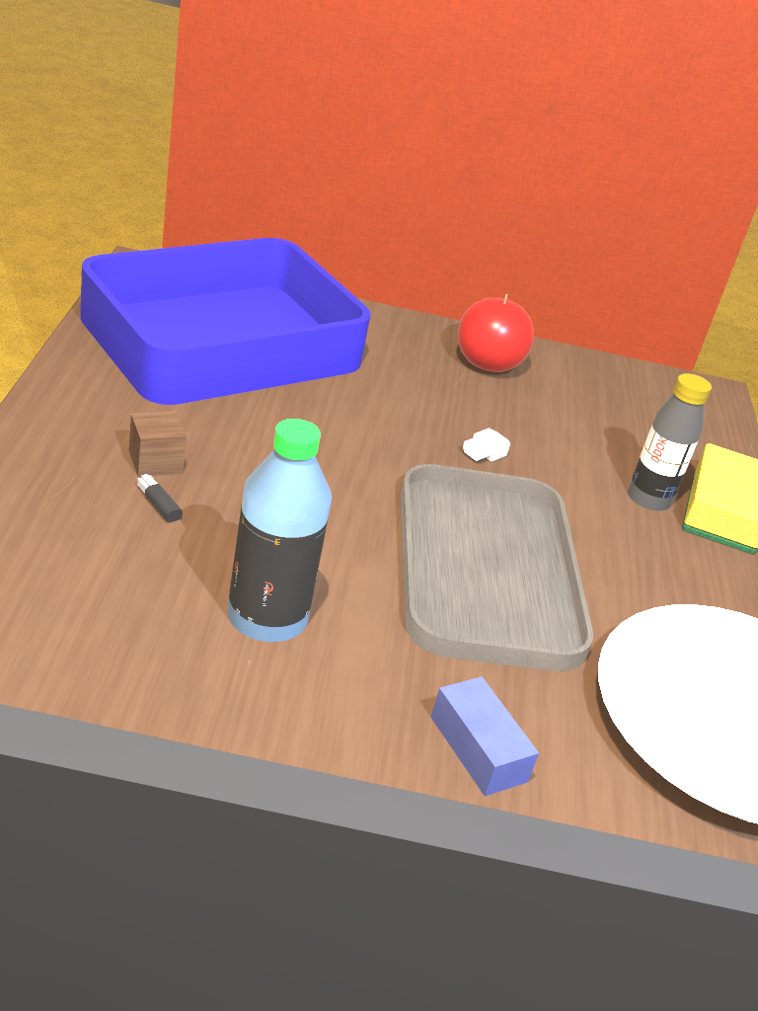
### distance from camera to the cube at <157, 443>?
963 millimeters

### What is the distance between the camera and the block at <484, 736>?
773 millimeters

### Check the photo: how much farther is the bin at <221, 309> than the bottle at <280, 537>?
435 millimeters

